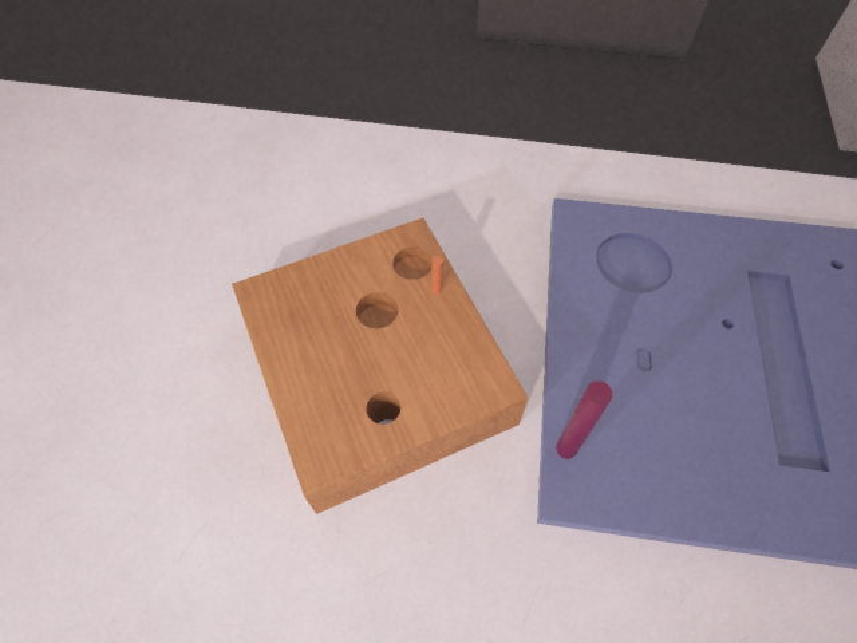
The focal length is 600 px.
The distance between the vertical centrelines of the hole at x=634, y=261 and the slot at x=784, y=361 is 0.10 m.
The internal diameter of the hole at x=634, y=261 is 0.05 m.
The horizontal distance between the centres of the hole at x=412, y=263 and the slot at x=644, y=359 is 0.14 m.
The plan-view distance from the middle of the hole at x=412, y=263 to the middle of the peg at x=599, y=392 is 0.13 m.
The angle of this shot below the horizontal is 59°.
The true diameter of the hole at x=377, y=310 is 0.02 m.
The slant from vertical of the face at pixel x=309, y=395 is 90°.
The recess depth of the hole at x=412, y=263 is 0.01 m.
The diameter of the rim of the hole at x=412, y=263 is 0.02 m.
